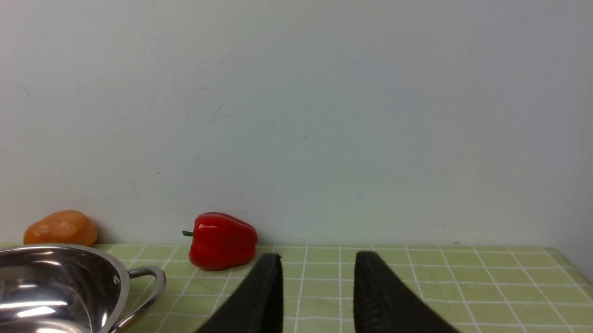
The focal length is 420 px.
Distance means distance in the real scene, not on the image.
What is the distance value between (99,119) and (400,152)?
16.37 inches

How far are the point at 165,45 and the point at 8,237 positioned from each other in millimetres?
408

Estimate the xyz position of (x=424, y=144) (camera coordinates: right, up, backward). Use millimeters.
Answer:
(160, 40, -566)

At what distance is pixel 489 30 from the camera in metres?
0.509

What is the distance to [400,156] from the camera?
575 mm

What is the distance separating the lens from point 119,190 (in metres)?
0.621

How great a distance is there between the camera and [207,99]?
0.563m

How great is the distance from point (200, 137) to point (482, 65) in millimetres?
378

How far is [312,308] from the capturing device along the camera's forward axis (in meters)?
0.485

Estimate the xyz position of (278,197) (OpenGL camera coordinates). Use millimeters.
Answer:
(-39, -34, -610)

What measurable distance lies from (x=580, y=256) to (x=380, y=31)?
43.9cm

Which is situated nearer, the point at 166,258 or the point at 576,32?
the point at 576,32

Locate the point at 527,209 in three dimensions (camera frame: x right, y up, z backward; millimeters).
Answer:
(312, -50, -594)

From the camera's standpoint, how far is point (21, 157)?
2.000 ft

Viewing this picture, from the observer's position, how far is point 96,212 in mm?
637

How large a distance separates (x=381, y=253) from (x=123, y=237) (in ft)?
1.287

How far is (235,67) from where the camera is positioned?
21.44 inches

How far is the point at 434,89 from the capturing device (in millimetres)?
538

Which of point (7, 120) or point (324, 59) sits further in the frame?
point (7, 120)

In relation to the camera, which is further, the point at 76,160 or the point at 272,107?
the point at 76,160

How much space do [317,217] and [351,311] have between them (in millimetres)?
170
